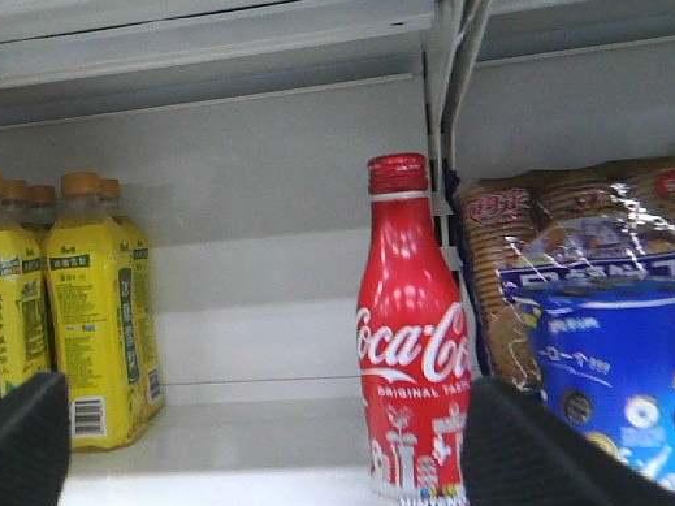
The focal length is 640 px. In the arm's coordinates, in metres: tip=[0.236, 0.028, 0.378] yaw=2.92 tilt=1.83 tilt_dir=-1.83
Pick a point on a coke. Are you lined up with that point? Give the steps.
Coke: at (412, 349)
Going straight down, the gripper lands: below the image
Offset right in the image ≈ 0.062 m
Offset up in the image ≈ 0.163 m
Image right, in the arm's axes = (cos(yaw), sin(yaw)) = (cos(2.92), sin(2.92)) = (-0.976, 0.220)
Image up, in the arm's axes = (-sin(yaw), cos(yaw)) = (-0.220, -0.976)
Move = offset right × image right + offset up × image up = 0.062 × (-0.976, 0.220) + 0.163 × (-0.220, -0.976) = (-0.096, -0.145) m
Target = tip + move = (0.236, 0.028) + (-0.096, -0.145) = (0.140, -0.117) m
Length of the move = √((-0.096)² + (-0.145)²) = 0.174 m
Lined up (within 0.02 m)? 0.174 ≥ 0.02, so no
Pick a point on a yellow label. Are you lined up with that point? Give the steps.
Yellow label: at (86, 251)
Going straight down, the gripper lands: below the image
Offset right in the image ≈ -0.134 m
Offset up in the image ≈ 0.368 m
Image right, in the arm's axes = (cos(yaw), sin(yaw)) = (cos(2.92), sin(2.92)) = (-0.976, 0.220)
Image up, in the arm's axes = (-sin(yaw), cos(yaw)) = (-0.220, -0.976)
Move = offset right × image right + offset up × image up = -0.134 × (-0.976, 0.220) + 0.368 × (-0.220, -0.976) = (0.050, -0.389) m
Target = tip + move = (0.236, 0.028) + (0.050, -0.389) = (0.286, -0.361) m
Length of the move = √(0.050² + (-0.389)²) = 0.392 m
Lined up (within 0.02 m)? 0.392 ≥ 0.02, so no
